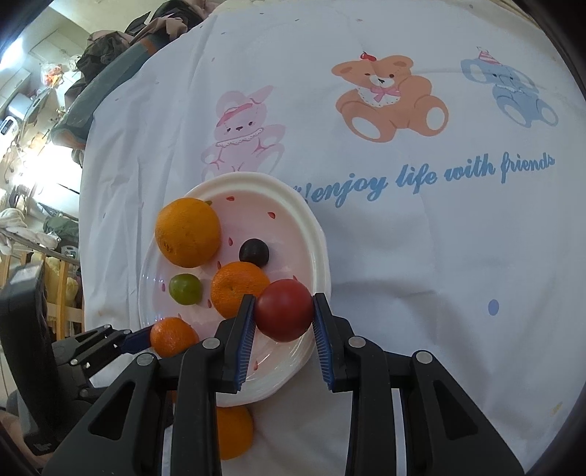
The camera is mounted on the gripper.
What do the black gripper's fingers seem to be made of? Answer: Black plastic
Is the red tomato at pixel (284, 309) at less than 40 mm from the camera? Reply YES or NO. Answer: NO
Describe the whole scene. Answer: A black gripper holds a shiny red, tomato-like item above a pale pink plate with several round, fruit-like items on it. The plate rests on a white cloth printed with cartoon animals and blue writing. A cluttered area can be seen in the upper left corner.
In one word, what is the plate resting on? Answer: Cloth
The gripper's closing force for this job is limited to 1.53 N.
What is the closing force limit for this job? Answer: The closing force is limited to 1.53 N.
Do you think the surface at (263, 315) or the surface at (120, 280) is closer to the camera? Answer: the surface at (263, 315)
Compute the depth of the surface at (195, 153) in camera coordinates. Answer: 252 mm
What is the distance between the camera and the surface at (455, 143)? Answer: 125 mm
